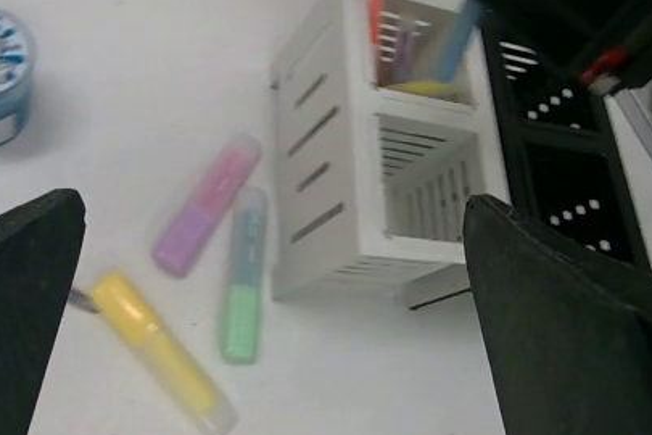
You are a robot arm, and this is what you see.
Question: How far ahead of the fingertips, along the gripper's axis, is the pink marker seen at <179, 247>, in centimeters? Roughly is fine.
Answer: Around 12cm

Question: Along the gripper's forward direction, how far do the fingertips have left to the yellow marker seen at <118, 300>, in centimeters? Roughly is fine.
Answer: Around 8cm

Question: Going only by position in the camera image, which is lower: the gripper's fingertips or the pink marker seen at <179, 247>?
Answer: The pink marker seen at <179, 247>

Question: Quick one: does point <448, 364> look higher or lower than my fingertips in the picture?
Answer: Lower

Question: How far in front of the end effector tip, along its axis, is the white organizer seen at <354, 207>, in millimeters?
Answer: Around 104mm

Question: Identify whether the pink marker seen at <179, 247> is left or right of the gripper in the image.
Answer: Left

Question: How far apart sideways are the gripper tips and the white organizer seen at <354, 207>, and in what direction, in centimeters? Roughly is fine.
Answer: Right 4cm

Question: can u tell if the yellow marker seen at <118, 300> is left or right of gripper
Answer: Left

